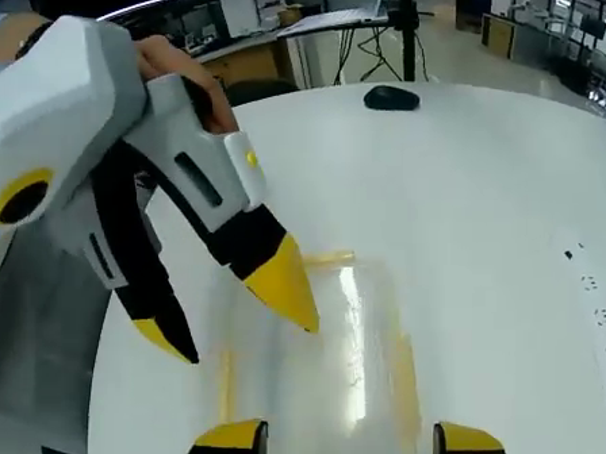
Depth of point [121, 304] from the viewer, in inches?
That's 12.4 inches.
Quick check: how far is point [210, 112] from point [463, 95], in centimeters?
~59.2 centimeters
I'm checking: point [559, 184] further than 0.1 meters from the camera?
yep
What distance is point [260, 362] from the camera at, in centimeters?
The camera is 22.9 centimeters from point [260, 362].
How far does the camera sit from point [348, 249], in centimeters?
Estimated at 28.7 centimeters.
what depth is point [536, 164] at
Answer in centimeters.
Roughly 32.8 centimeters.
